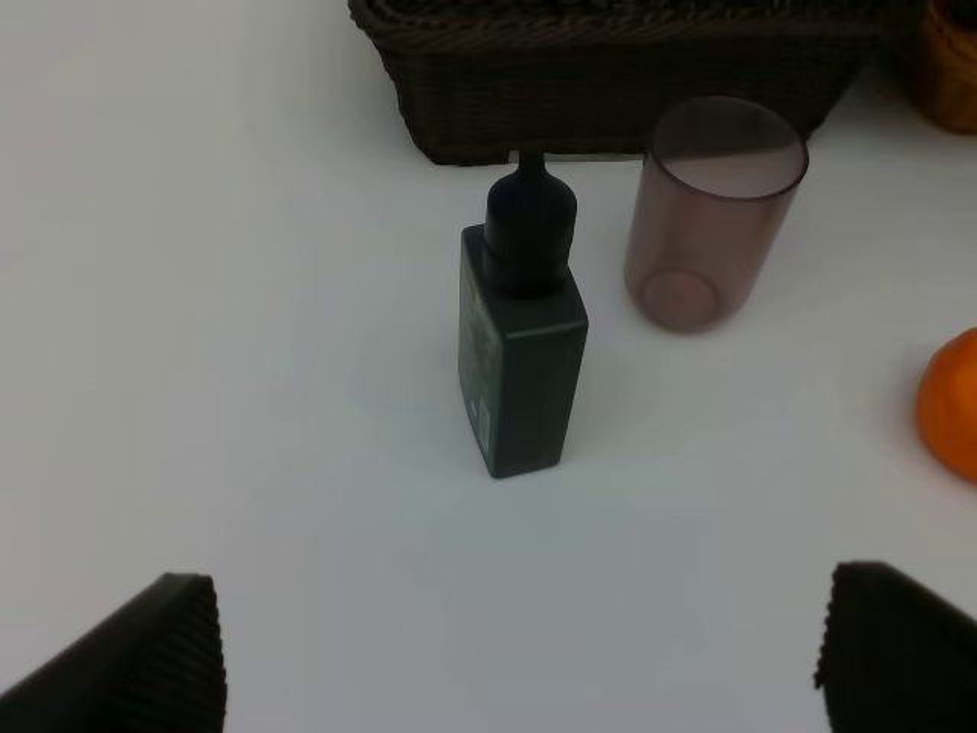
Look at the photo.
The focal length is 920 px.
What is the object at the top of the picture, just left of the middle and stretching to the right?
A dark woven basket

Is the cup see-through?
Yes, it is.

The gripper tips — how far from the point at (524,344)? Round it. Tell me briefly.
8 inches.

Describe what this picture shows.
A dark rectangular bottle with a black top stands on a white surface near a see-through pinkish cup, a dark woven basket and part of a round orange object, with two dark gripper fingers at the bottom corners.

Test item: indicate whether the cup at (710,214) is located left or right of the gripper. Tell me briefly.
Right for the cup at (710,214).

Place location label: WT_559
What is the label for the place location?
The place location label is WT_559.

